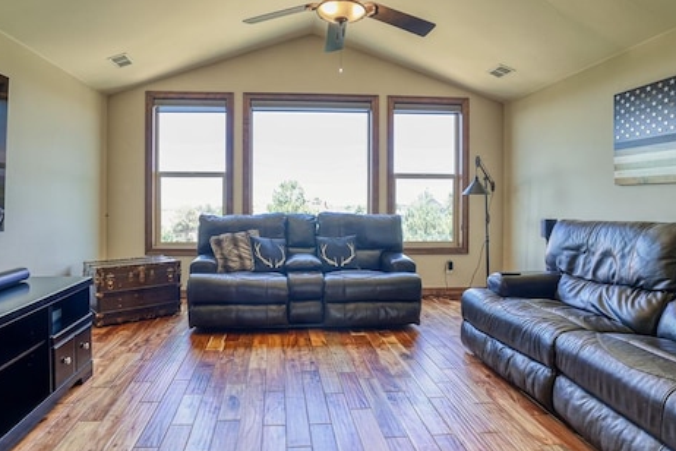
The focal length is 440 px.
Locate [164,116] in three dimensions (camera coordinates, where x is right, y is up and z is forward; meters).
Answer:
(-2.11, 1.33, 5.25)

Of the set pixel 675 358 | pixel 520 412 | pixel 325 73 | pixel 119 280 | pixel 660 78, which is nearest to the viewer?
pixel 675 358

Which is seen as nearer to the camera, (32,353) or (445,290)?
(32,353)

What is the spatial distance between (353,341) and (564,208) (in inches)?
100

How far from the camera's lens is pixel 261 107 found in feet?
17.3

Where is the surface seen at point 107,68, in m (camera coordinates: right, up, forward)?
(-2.31, 1.58, 4.32)

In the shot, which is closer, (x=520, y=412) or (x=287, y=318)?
(x=520, y=412)

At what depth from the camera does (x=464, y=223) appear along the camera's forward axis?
5.48 m

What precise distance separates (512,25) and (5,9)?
384cm

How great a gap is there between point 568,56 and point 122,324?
190 inches

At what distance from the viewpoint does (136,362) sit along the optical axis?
3.16m

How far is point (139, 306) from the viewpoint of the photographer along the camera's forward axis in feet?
14.0

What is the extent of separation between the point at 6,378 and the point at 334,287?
2426mm

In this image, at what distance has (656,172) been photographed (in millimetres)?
3324

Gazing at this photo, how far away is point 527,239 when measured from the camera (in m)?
5.06

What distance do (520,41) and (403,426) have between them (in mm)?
3451

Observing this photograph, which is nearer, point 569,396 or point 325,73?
point 569,396

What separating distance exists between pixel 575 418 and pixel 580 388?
14 centimetres

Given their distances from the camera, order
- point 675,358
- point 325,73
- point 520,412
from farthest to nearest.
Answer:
point 325,73 > point 520,412 > point 675,358

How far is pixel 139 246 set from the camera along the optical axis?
517cm

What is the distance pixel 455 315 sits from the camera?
4592mm

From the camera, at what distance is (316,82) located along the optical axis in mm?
5259

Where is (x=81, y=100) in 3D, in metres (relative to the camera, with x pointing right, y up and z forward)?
(-2.65, 1.29, 4.45)
